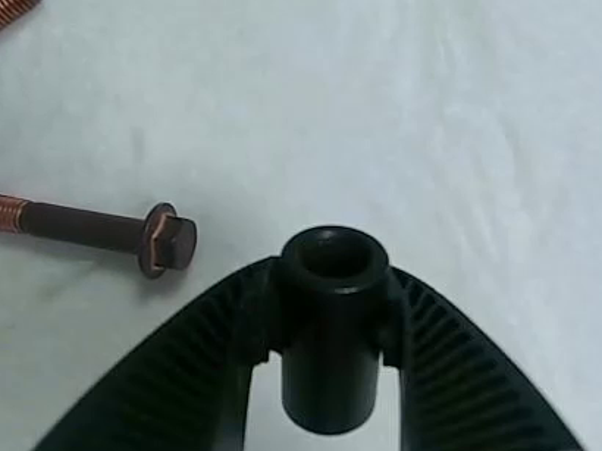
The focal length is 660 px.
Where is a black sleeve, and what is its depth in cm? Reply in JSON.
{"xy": [334, 343], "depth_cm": 12.4}
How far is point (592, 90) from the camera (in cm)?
18.4
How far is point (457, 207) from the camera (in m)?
0.182
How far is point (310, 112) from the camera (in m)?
0.188
